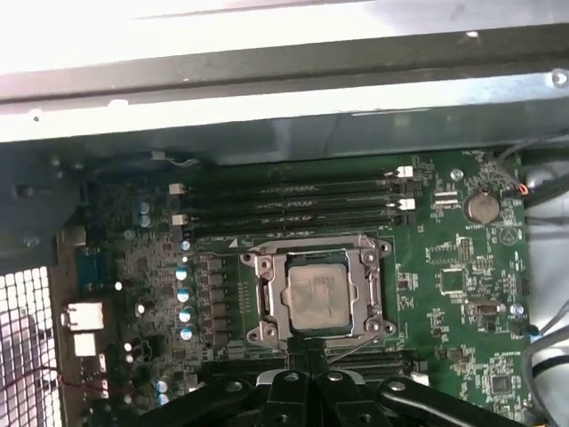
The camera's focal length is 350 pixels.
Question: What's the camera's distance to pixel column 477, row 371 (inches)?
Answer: 9.5

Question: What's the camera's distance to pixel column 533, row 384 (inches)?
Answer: 9.2

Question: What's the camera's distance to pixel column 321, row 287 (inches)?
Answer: 9.2

